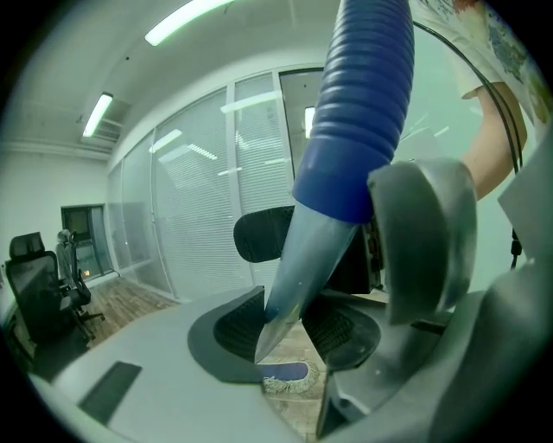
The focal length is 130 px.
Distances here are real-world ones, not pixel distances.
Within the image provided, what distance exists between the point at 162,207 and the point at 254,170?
1.237m

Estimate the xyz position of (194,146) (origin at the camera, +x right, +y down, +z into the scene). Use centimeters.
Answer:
(-87.4, -76.6, 108.5)

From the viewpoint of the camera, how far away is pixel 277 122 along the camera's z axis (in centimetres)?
93.4

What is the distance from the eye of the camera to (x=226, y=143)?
3.350 feet

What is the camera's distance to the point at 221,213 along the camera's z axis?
1.101 m

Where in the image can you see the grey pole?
[302,268]

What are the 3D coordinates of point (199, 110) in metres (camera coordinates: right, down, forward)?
(-0.898, -1.230, 1.040)

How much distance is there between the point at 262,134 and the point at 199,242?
1177mm

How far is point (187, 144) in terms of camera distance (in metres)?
1.099

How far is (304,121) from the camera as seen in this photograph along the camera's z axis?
8.233 feet

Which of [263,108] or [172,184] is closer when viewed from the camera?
[263,108]

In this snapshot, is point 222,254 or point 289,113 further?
point 289,113

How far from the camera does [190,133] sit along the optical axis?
1.081 metres

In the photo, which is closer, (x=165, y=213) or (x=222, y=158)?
(x=222, y=158)

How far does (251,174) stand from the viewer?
3.344 feet

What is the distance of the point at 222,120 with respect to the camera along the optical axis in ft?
3.300

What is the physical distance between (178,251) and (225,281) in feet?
2.234

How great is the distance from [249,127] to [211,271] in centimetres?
141.8
